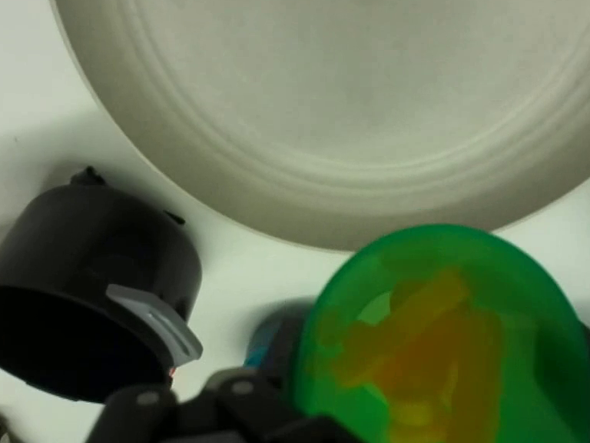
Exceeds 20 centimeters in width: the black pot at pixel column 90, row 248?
no
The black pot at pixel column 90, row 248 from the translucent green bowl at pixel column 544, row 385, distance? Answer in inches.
around 8.1 inches
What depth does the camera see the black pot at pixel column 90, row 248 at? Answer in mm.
around 266 millimeters
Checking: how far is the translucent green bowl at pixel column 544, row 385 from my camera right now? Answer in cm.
around 15.2 centimeters
